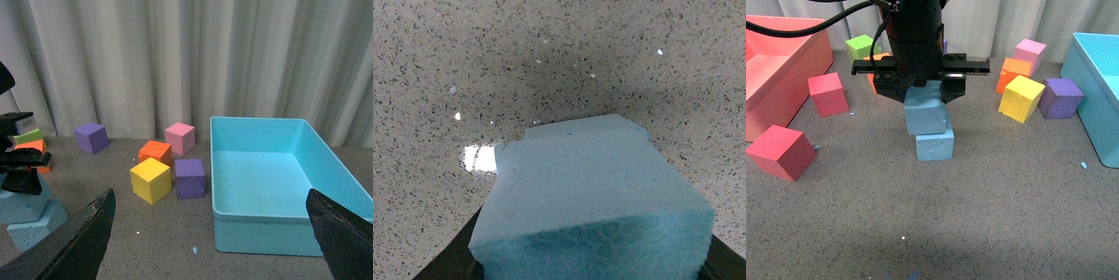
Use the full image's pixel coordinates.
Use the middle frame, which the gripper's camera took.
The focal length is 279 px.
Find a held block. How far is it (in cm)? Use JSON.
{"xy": [592, 205], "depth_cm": 6.2}
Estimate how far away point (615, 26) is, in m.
0.171
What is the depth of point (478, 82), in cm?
17.5
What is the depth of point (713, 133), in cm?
18.6
